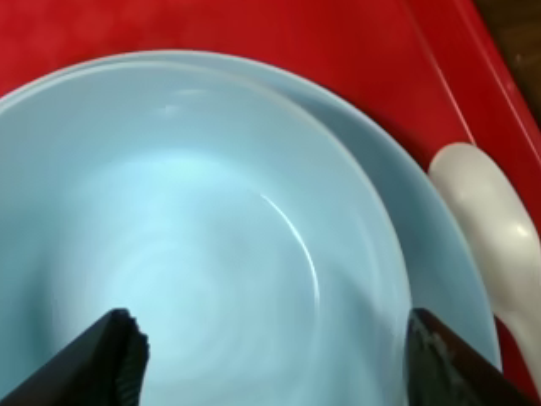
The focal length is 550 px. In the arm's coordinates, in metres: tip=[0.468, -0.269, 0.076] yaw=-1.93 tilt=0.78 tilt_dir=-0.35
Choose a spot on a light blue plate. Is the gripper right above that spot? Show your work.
Light blue plate: pixel (445, 279)
Where the gripper would land: (272, 333)
Error right in the image ~ 0.049 m
Error up in the image ~ 0.015 m
Image right, in the arm's axes = (cos(yaw), sin(yaw)) = (cos(-1.93), sin(-1.93)) = (-0.352, -0.936)
Image up, in the arm's axes = (-sin(yaw), cos(yaw)) = (0.936, -0.352)
Move = error right * image right + error up * image up = 0.049 * (-0.352, -0.936) + 0.015 * (0.936, -0.352) = (-0.003, -0.051) m
Target = tip + move = (0.468, -0.269) + (-0.003, -0.051) = (0.465, -0.320) m
Length of the move = sqrt((-0.003)**2 + (-0.051)**2) = 0.051 m
Lined up (within 0.02 m)? 0.051 >= 0.02, so no
